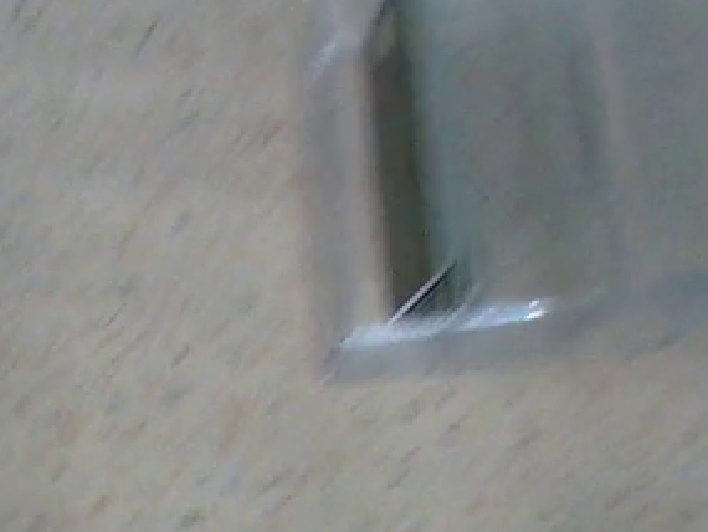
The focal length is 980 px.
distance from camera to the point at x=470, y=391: 0.28 m
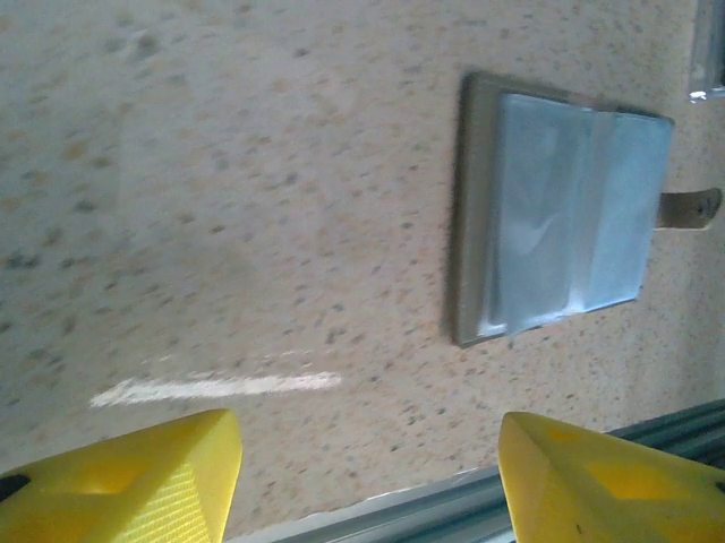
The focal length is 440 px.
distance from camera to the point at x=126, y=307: 0.11 m
